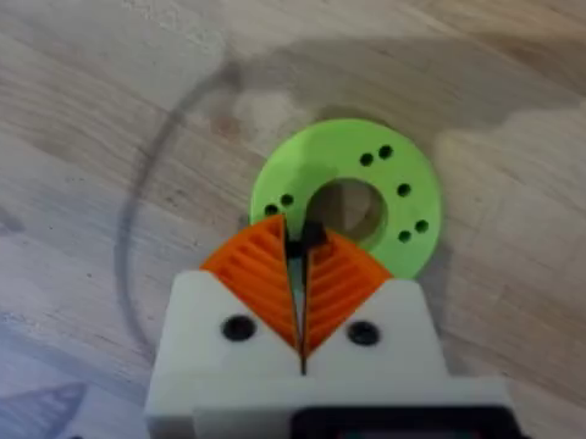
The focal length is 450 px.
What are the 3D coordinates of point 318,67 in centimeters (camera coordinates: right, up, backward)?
(1.1, 7.0, -20.4)

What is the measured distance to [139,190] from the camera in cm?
22.2

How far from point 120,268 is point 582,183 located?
0.768 feet

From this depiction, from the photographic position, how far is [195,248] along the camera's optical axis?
0.228 metres

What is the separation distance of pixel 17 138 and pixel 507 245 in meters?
0.247

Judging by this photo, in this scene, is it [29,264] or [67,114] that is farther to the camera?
[29,264]

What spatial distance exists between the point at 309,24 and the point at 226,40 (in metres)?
0.038

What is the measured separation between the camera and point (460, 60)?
0.662 ft

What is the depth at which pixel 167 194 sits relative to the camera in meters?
0.222

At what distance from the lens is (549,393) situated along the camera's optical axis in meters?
0.244

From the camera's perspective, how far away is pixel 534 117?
207 millimetres

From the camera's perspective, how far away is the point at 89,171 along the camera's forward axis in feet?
0.721

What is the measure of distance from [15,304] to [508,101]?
0.270 m

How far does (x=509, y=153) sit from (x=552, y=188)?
0.092 ft

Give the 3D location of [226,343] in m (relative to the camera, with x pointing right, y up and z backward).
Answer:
(-0.020, -0.037, -0.133)

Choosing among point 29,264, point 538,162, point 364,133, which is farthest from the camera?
point 29,264

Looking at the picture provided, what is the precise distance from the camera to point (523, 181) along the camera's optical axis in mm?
215

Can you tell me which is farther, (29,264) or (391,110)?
(29,264)

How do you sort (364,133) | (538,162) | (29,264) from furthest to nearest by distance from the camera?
1. (29,264)
2. (538,162)
3. (364,133)

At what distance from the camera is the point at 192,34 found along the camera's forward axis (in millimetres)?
202

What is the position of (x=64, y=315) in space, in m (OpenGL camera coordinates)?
(-0.123, -0.052, -0.241)

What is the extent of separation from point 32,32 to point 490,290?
0.255 metres
